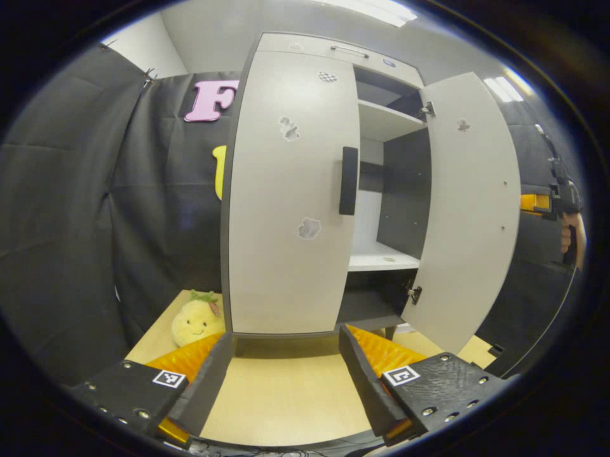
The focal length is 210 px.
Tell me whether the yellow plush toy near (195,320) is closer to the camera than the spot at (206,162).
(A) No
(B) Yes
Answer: B
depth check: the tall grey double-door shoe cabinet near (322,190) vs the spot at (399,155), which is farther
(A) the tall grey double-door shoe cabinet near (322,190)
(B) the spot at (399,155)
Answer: B
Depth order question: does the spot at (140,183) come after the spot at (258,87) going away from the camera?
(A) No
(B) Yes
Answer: B
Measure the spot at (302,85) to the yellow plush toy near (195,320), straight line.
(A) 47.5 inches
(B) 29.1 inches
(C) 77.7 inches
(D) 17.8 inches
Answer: B
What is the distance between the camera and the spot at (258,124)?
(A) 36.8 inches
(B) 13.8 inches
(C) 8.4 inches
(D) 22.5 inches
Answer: B
